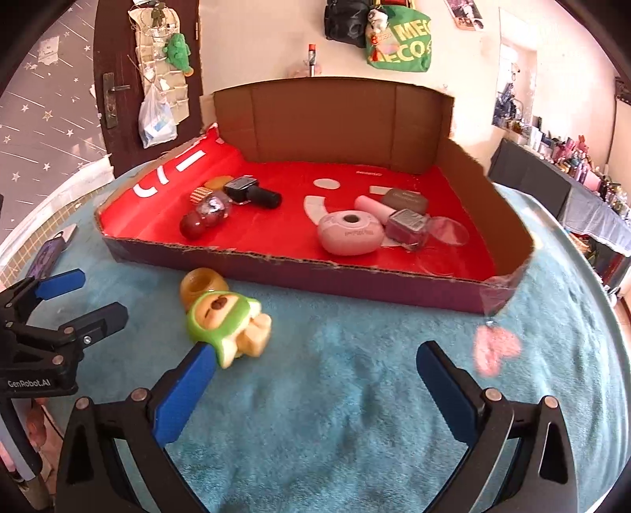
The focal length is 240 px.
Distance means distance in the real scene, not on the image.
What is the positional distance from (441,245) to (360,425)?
164 millimetres

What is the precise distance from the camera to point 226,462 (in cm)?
8.7

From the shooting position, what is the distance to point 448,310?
6.05 inches

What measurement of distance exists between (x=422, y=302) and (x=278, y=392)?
0.107m

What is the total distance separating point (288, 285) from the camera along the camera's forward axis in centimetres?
16.5

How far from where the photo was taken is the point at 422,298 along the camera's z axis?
0.472ft

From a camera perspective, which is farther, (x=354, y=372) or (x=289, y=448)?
(x=354, y=372)

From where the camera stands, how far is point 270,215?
0.232 metres

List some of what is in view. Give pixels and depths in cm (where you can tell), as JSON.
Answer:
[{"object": "pink case", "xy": [349, 233], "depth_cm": 17.5}, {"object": "box", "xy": [316, 272], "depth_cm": 13.8}, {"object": "green bag", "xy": [400, 45]}, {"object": "green toy", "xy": [221, 316], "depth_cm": 11.5}]

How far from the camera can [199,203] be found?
0.211m

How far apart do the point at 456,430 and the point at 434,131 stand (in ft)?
1.142

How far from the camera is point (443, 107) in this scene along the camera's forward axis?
235mm

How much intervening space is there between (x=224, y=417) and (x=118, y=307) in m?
0.093

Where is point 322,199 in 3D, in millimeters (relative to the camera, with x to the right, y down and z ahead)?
(7, -81, 255)

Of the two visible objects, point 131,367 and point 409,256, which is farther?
point 409,256

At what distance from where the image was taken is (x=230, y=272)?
163 mm

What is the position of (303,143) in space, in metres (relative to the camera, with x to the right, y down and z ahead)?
(-0.019, -0.196, 0.326)

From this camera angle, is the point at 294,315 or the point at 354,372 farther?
the point at 294,315
